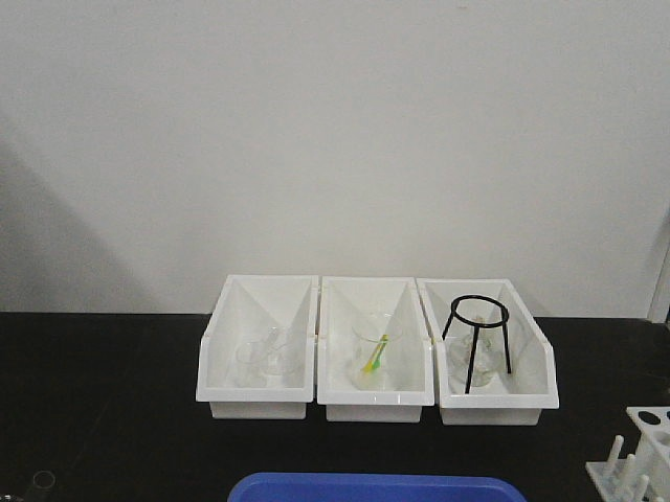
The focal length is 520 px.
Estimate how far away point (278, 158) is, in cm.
84.2
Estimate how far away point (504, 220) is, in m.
0.882
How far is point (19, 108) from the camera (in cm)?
81.4
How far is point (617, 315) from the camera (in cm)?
95.0
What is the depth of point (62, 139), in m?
0.835
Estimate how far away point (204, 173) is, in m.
0.850
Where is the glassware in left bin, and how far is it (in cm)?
(257, 365), 80.4 cm
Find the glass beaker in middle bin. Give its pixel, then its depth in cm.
(377, 337), 88.0 cm
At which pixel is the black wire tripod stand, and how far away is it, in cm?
(463, 298), 85.2 cm
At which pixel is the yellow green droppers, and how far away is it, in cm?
(374, 361), 78.7 cm
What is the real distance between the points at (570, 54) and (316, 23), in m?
0.383
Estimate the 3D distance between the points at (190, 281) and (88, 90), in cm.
35.7
